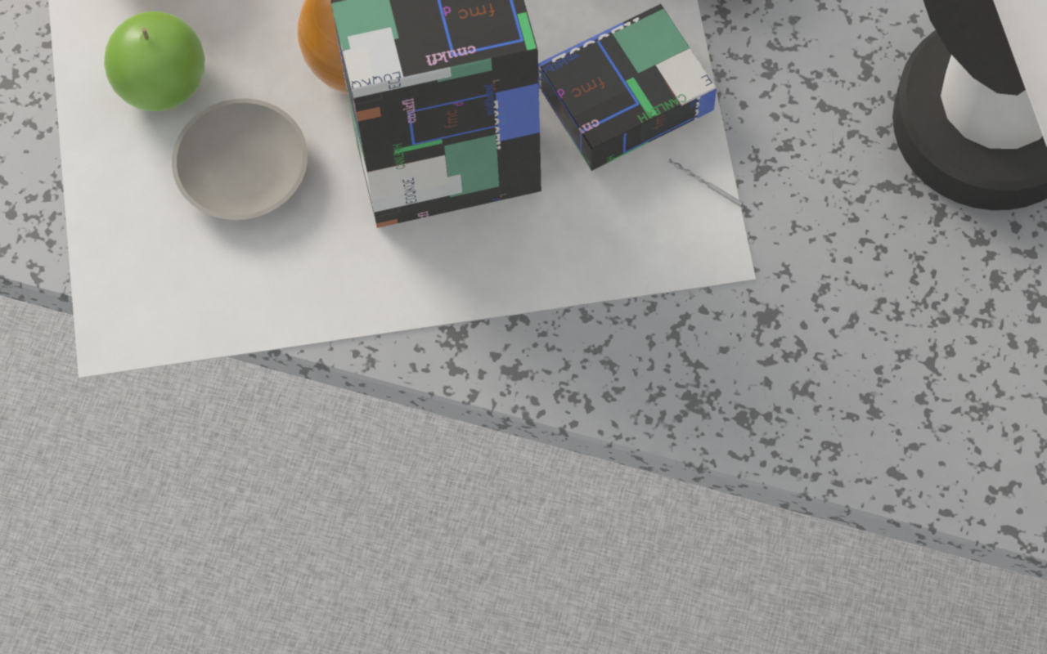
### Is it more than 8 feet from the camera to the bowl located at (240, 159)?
no

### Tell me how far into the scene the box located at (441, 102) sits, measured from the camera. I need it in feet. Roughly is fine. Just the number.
4

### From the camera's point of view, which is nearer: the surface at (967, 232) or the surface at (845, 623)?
surface at (967, 232)

